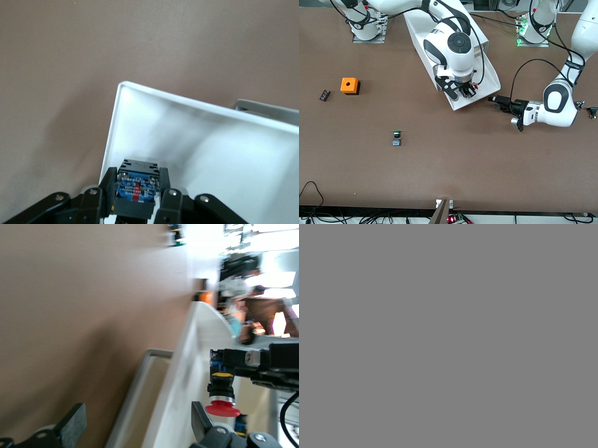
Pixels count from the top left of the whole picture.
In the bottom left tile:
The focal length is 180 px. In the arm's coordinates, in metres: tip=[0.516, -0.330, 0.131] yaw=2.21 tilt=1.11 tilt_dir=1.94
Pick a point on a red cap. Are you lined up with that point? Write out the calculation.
Red cap: pixel (224, 409)
Where the gripper would land if it went straight down: (43, 373)
Offset right in the image ≈ 0.127 m
Offset up in the image ≈ -0.078 m
Image right, in the arm's axes = (cos(yaw), sin(yaw)) = (cos(2.21), sin(2.21)) = (-0.597, 0.803)
Image up, in the arm's axes = (-sin(yaw), cos(yaw)) = (-0.803, -0.597)
Move = offset right × image right + offset up × image up = 0.127 × (-0.597, 0.803) + (-0.078) × (-0.803, -0.597) = (-0.013, 0.149) m
New position = tip + move = (0.516, -0.330) + (-0.013, 0.149) = (0.503, -0.181) m
Length of the move = √((-0.013)² + 0.149²) = 0.150 m
Lined up (within 0.02 m)? 0.150 ≥ 0.02, so no
